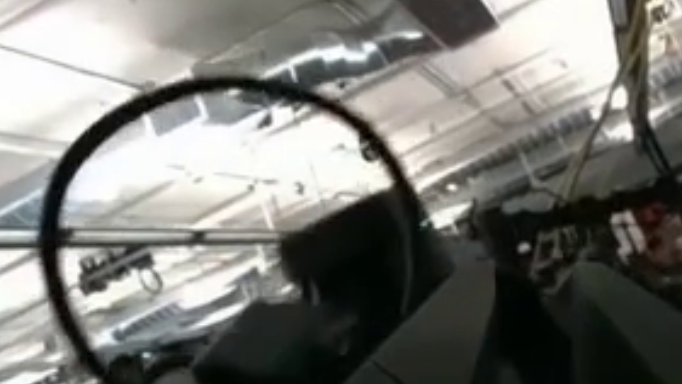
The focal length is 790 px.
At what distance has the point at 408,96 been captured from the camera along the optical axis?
4.96m

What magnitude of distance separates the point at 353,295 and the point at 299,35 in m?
4.11

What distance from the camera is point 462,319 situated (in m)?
0.08

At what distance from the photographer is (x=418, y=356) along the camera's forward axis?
2.99 inches

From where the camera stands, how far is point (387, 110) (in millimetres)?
5007

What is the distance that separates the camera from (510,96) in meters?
5.13

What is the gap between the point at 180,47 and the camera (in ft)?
13.51

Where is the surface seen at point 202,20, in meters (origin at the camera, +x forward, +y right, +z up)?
(3.955, -0.658, 0.838)

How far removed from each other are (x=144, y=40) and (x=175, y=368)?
12.729 ft

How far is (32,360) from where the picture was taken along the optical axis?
16.212ft

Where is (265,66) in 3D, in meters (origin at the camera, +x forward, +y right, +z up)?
(4.315, -0.387, 0.674)

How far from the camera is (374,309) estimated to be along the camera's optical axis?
0.28 metres

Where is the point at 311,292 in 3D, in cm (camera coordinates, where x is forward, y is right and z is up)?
(28.7, -0.9, -3.6)

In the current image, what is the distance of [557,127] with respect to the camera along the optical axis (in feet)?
16.66

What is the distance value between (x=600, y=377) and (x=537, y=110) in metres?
5.23
